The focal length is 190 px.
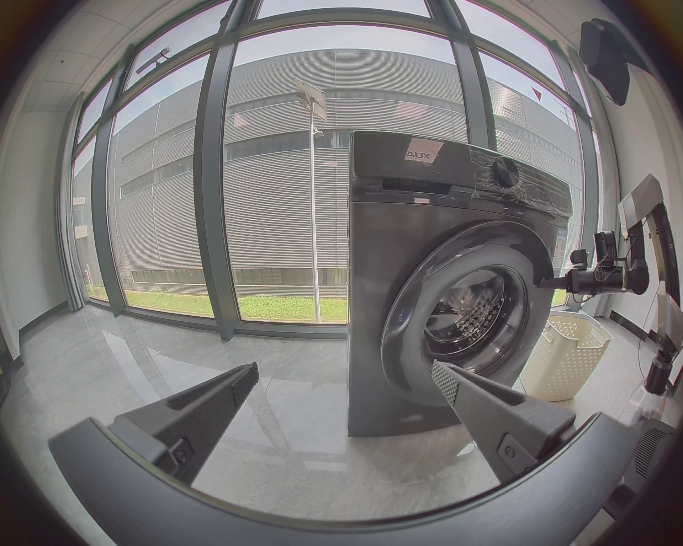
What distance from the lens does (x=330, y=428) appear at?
529 mm

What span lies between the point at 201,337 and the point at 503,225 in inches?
59.22

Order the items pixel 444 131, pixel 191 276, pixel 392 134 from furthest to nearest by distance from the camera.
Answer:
1. pixel 191 276
2. pixel 444 131
3. pixel 392 134

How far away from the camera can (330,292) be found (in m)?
1.036

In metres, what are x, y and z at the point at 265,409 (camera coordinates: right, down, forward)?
(-0.294, 0.533, 0.587)

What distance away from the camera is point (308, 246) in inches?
38.02

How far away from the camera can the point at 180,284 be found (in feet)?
3.452

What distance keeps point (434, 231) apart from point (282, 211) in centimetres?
81.4

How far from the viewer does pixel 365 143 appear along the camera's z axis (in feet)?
0.830

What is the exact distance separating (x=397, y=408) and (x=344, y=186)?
0.930 m

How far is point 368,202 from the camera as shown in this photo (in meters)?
0.280

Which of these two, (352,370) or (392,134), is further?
(352,370)

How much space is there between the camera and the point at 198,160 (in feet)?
2.236

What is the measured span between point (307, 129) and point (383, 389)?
1.119 meters

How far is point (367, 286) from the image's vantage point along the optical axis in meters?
0.324

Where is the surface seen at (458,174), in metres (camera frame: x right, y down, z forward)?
(0.194, -0.163, 0.253)

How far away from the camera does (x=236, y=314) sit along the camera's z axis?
3.526 feet

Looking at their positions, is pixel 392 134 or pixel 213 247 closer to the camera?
pixel 392 134

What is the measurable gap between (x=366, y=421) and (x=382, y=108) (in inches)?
51.91

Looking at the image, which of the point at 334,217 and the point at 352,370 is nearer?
the point at 352,370

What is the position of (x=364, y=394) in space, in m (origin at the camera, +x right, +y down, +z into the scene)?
(0.058, 0.305, 0.408)

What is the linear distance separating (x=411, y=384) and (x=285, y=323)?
89.7cm

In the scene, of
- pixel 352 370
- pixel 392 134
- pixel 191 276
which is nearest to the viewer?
pixel 392 134
